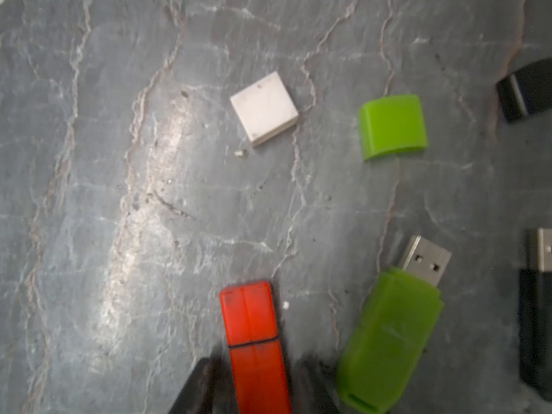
1. Gust hitting the green cap seen at x=392, y=117 on its outward-facing side: would it move right or left in the photo?
left
2. If a printer prints this photo starting from its bottom edge, which of the green cap seen at x=392, y=117 or the red usb drive gets printed first?
the red usb drive
3. Approaching the red usb drive to sweep it over to the green cap seen at x=392, y=117: come at it from the left or right, in camera terms?
left
